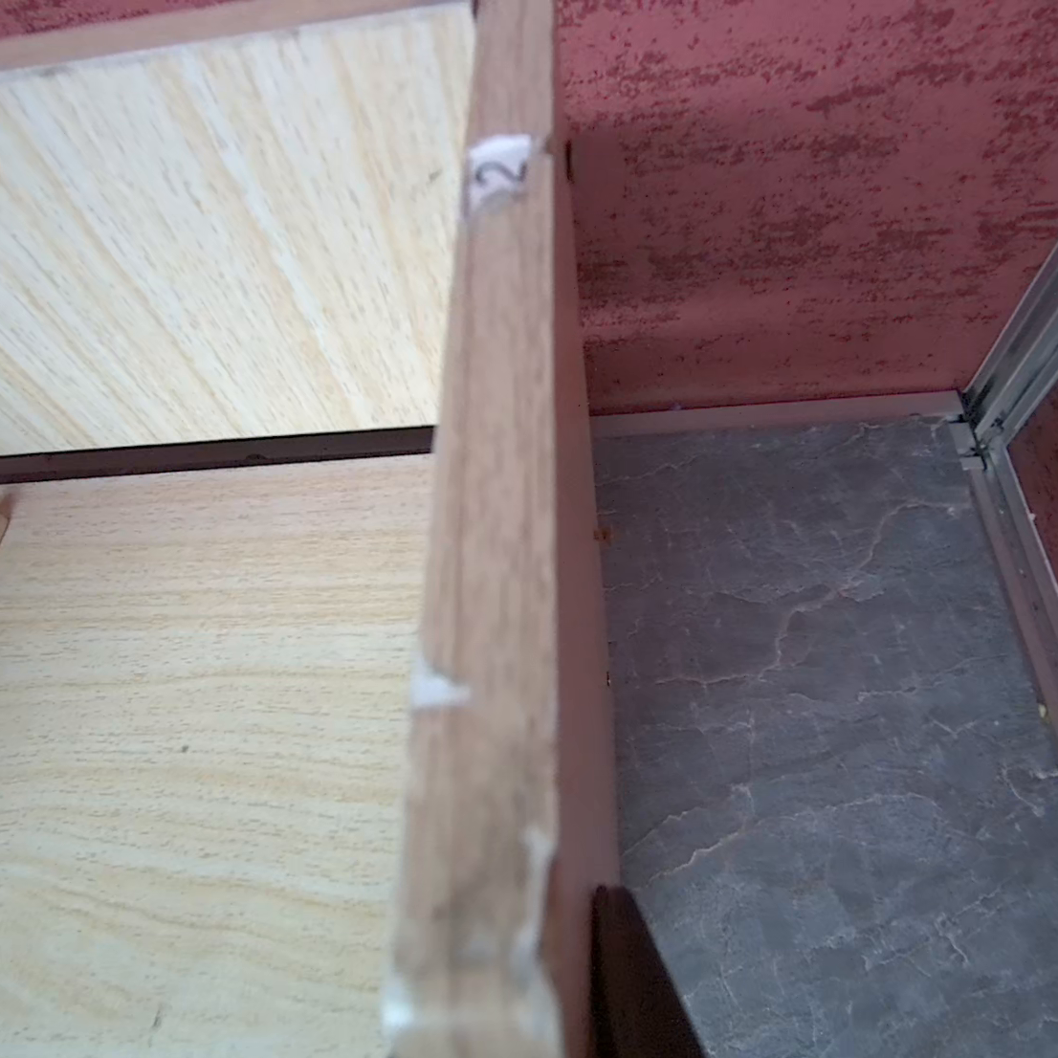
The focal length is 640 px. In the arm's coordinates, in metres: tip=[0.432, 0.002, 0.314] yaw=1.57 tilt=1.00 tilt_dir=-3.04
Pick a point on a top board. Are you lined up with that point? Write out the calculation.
Top board: pixel (130, 249)
Going straight down, the gripper lands at: (542, 927)
Error right in the picture ≈ -0.079 m
Error up in the picture ≈ 0.110 m
Picture right, in the arm's axes = (cos(yaw), sin(yaw)) = (cos(1.57), sin(1.57)) = (0.001, 1.000)
Picture up, in the arm's axes = (-sin(yaw), cos(yaw)) = (-1.000, 0.001)
Move = error right * picture right + error up * picture up = -0.079 * (0.001, 1.000) + 0.110 * (-1.000, 0.001) = (-0.110, -0.079) m
Target = tip + move = (0.432, 0.002) + (-0.110, -0.079) = (0.322, -0.077) m
Distance to move = sqrt((-0.110)^2 + (-0.079)^2) = 0.135 m
Lined up (within 0.02 m)? 0.135 >= 0.02, so no
